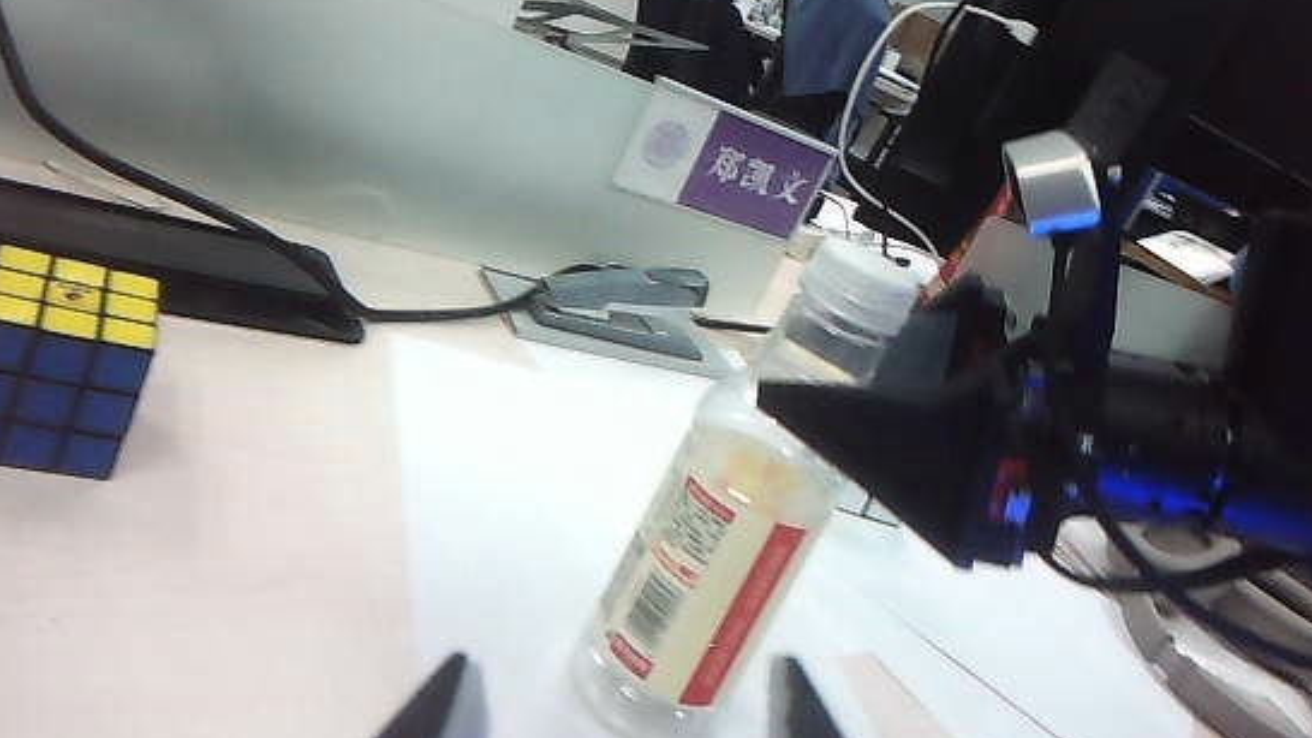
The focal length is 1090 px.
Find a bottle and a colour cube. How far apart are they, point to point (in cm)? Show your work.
Bottle: pixel (743, 503), depth ≈ 38.0 cm
Colour cube: pixel (49, 376), depth ≈ 38.3 cm
Difference in the image plane ≈ 24.7 cm
Depth difference = 38.3 − 38.0 = 0.3 cm
Total distance = √(difference in the image plane² + depth difference²) = √(24.7² + 0.3²) = 24.7 cm
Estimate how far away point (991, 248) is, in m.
1.047
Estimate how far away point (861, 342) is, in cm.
37.7
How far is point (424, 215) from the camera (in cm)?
74.2
